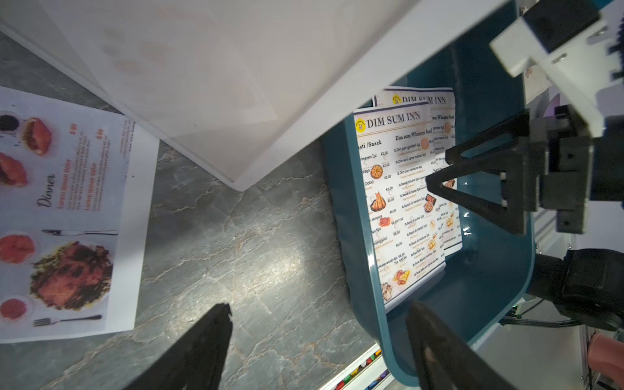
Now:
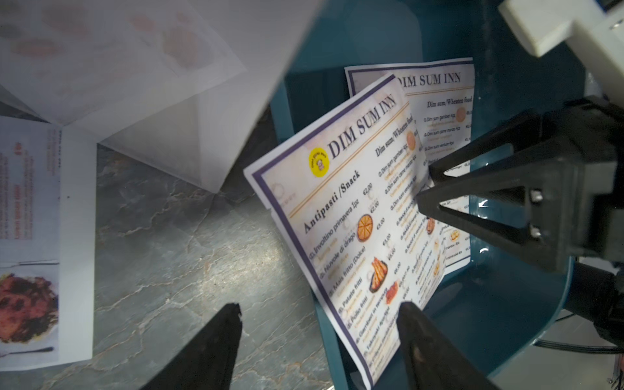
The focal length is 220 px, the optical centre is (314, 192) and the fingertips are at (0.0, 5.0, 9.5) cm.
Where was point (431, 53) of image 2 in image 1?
[421, 83]
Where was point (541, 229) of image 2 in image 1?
[508, 200]
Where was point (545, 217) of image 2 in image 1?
[509, 191]
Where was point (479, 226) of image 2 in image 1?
[467, 199]
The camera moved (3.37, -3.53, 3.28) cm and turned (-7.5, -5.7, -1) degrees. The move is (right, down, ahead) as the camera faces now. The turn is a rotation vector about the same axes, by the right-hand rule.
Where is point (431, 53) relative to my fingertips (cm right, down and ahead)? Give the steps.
In image 1: (421, 83)
Lens distortion: small, but non-square pixels can throw off triangulation
Depth ≈ 19.4 cm
Right of the camera ≈ 10.3 cm
Down from the camera ≈ -11.5 cm
Offset = (right, down, depth) - fingertips = (10.3, -11.5, 19.4) - (0.0, 5.0, 9.5) = (10.3, -16.5, 9.9) cm
Between the fingers? no
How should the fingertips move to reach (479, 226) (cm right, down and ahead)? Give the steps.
In image 1: (467, 199)
Lens distortion: small
Corrected for the turn = (467, 199) rotated by (7.5, 5.7, 1) degrees = (503, 173)
Disparity in y = 173 - 226 = -53 px
Pixels from centre = 173 - 192 = -19 px
Depth = (focal length × move down - pixels from centre × move ahead) / disparity = (220 × (-3.53) - (-19) × 3.28) / (-53) = (-776.6 - (-62.32)) / (-53) = -714.28 / (-53) = 13.5 cm
Right of the camera ≈ 10.2 cm
Down from the camera ≈ 1.9 cm
Offset = (right, down, depth) - fingertips = (10.2, 1.9, 13.5) - (0.0, 5.0, 9.5) = (10.2, -3.1, 4.0) cm
Between the fingers? no
